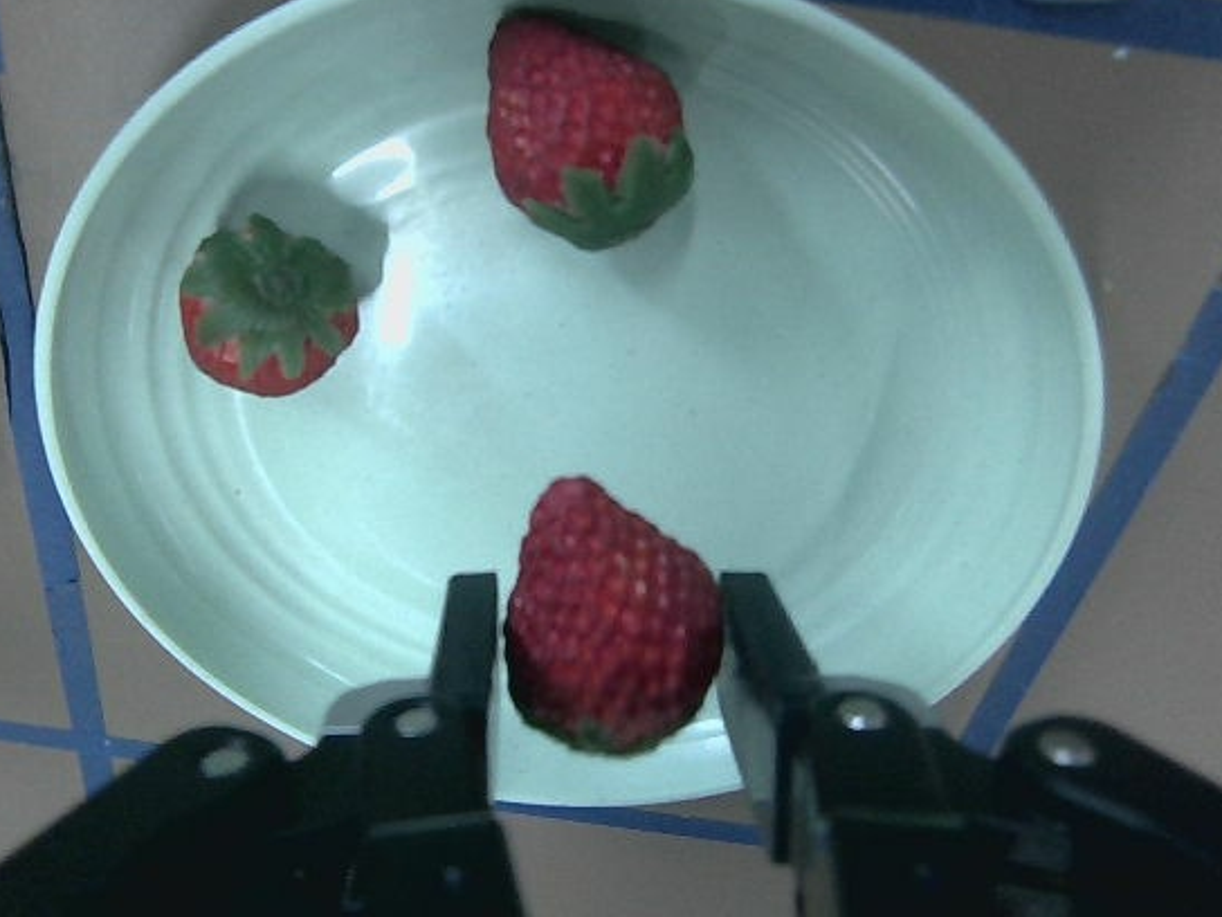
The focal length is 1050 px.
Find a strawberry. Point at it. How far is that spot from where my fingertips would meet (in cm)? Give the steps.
Where the fingertips would meet: at (612, 629), depth: about 15.9 cm
Strawberry: at (616, 614), depth: about 13.3 cm
Forward = object depth - fingertip depth = 13.3 - 15.9 = -2.6 cm
Right of the fingertips: about -0.1 cm
Down from the fingertips: about -0.8 cm
Straight-line distance = sqrt(forward^2 + right^2 + down^2) = sqrt((-2.6)^2 + (-0.1)^2 + (-0.8)^2) = 2.7 cm
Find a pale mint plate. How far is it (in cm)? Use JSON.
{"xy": [836, 376], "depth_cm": 20.5}
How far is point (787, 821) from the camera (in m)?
0.120
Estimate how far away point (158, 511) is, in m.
0.222
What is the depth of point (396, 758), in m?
0.103
